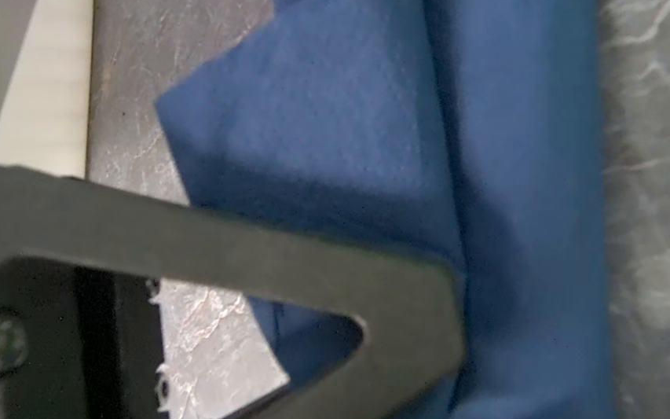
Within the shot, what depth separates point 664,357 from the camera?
8.4cm

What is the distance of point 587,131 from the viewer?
8.5 centimetres

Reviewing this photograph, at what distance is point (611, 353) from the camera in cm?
8.9

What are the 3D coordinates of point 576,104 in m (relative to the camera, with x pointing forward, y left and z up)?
(0.084, -0.040, 0.016)

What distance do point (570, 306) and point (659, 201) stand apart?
0.070ft

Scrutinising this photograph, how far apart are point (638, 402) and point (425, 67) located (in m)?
0.06

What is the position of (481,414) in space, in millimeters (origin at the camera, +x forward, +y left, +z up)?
(93, -26, -34)

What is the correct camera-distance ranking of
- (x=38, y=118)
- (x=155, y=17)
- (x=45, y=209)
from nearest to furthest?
(x=45, y=209), (x=155, y=17), (x=38, y=118)

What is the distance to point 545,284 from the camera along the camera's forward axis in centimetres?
8.8

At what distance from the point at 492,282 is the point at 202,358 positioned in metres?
0.15

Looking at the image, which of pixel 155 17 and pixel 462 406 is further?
pixel 155 17

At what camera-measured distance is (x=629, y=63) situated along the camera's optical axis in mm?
83

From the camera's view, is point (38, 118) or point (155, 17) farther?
point (38, 118)

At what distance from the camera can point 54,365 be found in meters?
0.08

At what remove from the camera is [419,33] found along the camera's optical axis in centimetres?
8.4

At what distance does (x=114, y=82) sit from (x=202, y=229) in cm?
21.4

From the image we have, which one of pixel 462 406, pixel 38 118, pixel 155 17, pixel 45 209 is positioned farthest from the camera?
pixel 38 118

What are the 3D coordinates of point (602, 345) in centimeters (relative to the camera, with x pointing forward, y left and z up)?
(8.8, -4.6, -2.1)

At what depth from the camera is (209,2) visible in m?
0.19

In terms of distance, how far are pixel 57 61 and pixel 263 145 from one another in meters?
0.23

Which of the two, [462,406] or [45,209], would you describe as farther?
[462,406]

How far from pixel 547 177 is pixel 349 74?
0.04m

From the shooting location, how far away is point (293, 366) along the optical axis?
0.09 metres
